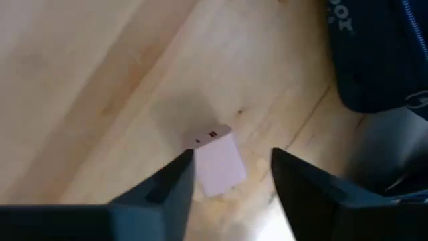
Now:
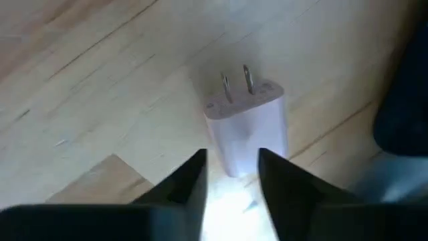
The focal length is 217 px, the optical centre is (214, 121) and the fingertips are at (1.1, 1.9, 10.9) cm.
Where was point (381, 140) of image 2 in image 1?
[354, 106]
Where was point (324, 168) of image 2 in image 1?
[318, 149]
